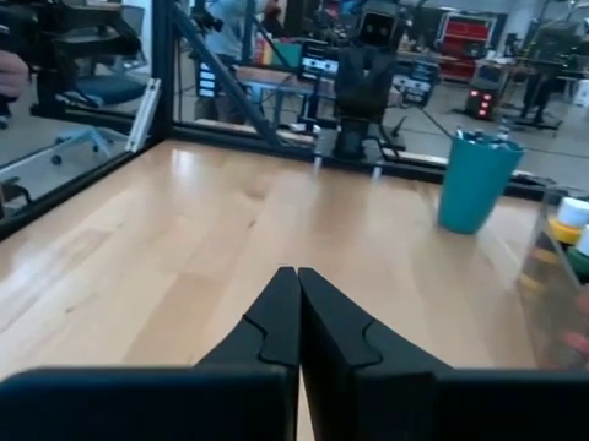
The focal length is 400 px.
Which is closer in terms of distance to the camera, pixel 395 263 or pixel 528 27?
pixel 395 263

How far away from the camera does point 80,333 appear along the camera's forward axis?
289 mm

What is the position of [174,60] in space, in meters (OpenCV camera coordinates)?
(-0.218, -0.292, 0.705)

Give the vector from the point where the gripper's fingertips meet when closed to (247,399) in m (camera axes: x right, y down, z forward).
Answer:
(-0.005, -0.003, -0.077)

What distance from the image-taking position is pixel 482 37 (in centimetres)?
532.3

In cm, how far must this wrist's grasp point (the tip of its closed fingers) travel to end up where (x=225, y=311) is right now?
24.6

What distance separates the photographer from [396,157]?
76.3 cm

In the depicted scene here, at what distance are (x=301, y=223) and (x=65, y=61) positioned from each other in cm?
60.3

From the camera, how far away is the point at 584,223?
40.8 centimetres

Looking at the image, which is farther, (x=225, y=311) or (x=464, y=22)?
(x=464, y=22)

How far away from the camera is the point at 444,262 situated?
0.482 m

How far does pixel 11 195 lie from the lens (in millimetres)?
402

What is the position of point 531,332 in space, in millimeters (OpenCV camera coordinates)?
(218, 104, 385)

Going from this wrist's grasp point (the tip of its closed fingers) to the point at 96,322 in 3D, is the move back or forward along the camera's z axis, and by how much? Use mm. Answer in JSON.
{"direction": "forward", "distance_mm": 192}

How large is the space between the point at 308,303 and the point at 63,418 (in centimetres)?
5.7

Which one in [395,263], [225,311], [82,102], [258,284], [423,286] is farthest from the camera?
[82,102]

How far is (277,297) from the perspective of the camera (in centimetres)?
8.5

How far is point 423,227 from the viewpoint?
56.2 cm

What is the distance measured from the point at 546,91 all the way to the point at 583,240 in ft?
20.349

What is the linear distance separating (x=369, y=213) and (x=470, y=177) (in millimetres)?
135

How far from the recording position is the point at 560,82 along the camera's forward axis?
17.817ft

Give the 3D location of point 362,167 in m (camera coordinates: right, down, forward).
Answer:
(0.121, -0.097, 0.732)

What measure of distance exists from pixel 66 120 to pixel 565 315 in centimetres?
85.1

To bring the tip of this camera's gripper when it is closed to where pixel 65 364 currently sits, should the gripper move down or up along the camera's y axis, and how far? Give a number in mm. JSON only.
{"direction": "down", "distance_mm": 82}

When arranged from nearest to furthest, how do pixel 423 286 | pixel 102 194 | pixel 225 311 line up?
pixel 225 311 < pixel 423 286 < pixel 102 194

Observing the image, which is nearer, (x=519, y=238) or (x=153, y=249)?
(x=153, y=249)

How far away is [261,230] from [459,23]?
5.866 metres
